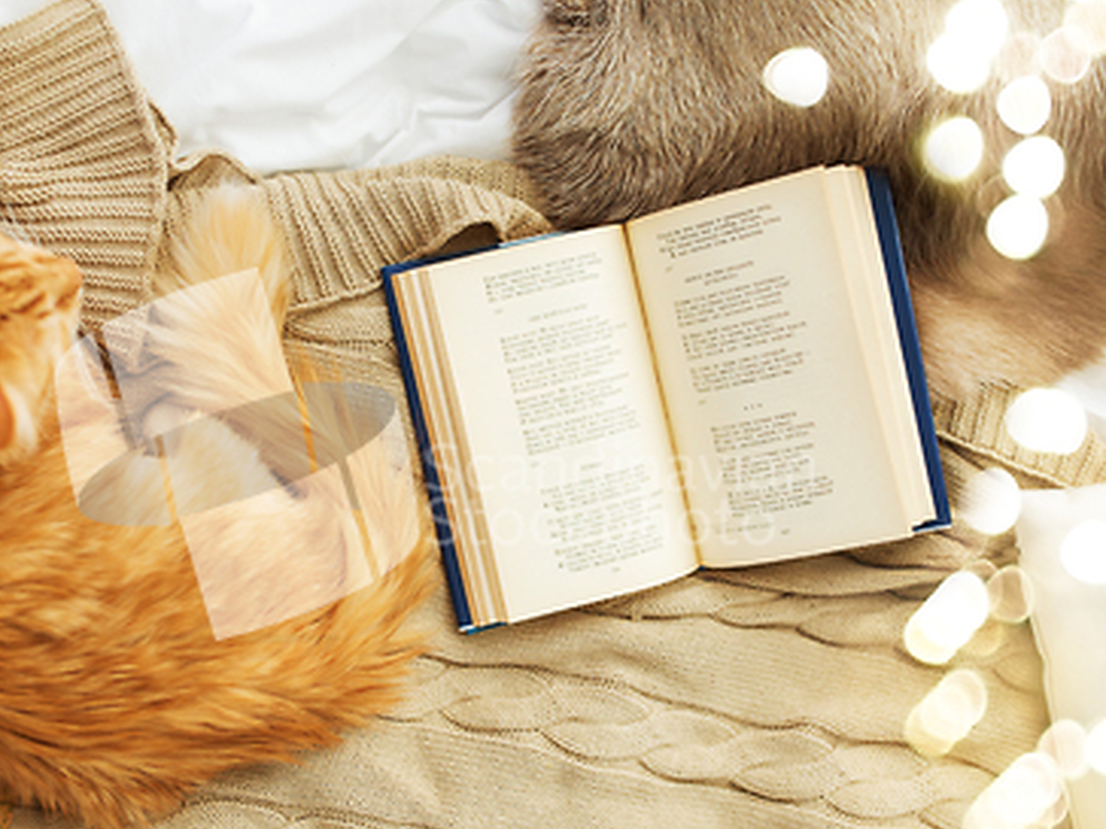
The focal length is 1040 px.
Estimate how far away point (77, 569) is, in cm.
44.9
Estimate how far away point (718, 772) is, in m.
0.527
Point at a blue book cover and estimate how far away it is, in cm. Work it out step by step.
Pixel: (900, 335)
Edge pixels: (420, 432), (919, 341)
Span in pixels = √((919 − 420)² + (432 − 341)²) = 507 px
True span ≈ 25.1 cm
Distance from the camera = focal length × true span / span in pixels = 1040 × 25.1 / 507 = 51.5 cm
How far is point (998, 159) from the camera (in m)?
0.492
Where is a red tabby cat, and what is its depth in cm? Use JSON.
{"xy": [4, 523], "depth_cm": 44.8}
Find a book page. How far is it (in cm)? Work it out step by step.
Pixel: (560, 420)
Edge pixels: (521, 244), (603, 596)
Span in pixels = √((603 − 521)² + (596 − 244)²) = 361 px
True span ≈ 18.5 cm
Distance from the camera = focal length × true span / span in pixels = 1040 × 18.5 / 361 = 53.3 cm
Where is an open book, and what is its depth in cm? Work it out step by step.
Pixel: (669, 393)
Edge pixels: (426, 453), (913, 332)
Span in pixels = √((913 − 426)² + (453 − 332)²) = 502 px
True span ≈ 25.4 cm
Distance from the camera = focal length × true span / span in pixels = 1040 × 25.4 / 502 = 52.6 cm
